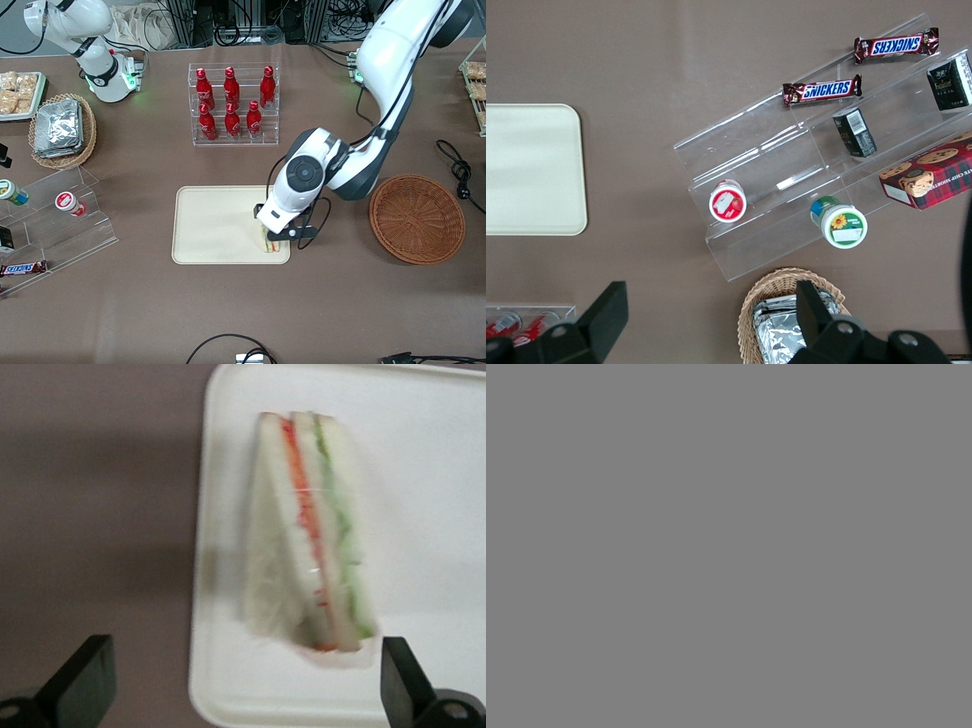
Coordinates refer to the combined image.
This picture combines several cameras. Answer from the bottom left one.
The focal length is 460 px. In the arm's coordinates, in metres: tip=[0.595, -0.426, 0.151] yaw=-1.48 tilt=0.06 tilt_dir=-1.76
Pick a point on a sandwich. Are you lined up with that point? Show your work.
Sandwich: at (312, 538)
Spot straight below the gripper: (253, 533)
Gap right in the image ≈ 0.037 m
Gap up in the image ≈ 0.002 m
Image right, in the arm's axes = (cos(yaw), sin(yaw)) = (cos(-1.48), sin(-1.48)) = (0.091, -0.996)
Image up, in the arm's axes = (-sin(yaw), cos(yaw)) = (0.996, 0.091)
Move = gap right × image right + gap up × image up = 0.037 × (0.091, -0.996) + 0.002 × (0.996, 0.091) = (0.005, -0.037) m
Target = tip + move = (0.595, -0.426) + (0.005, -0.037) = (0.600, -0.463) m
Distance to move = √(0.005² + (-0.037)²) = 0.037 m
Lined up (within 0.02 m)? 0.037 ≥ 0.02, so no
